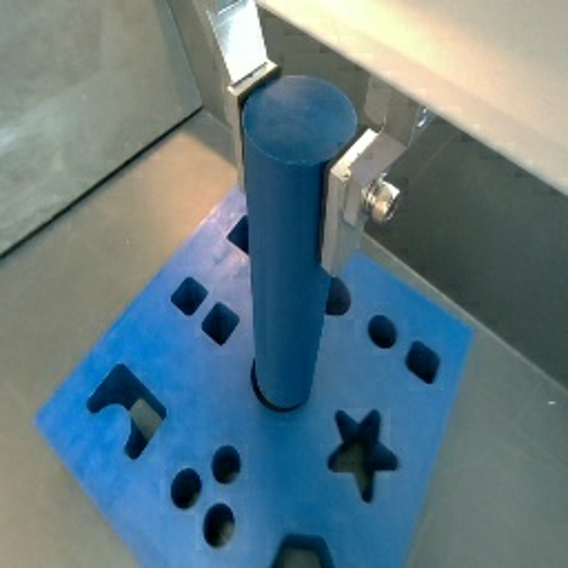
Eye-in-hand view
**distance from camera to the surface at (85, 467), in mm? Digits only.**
212

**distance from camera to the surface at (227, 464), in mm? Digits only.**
233

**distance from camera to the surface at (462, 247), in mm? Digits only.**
312

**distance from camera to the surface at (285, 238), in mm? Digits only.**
124

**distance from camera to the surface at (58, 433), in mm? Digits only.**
221

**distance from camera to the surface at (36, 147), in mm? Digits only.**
359

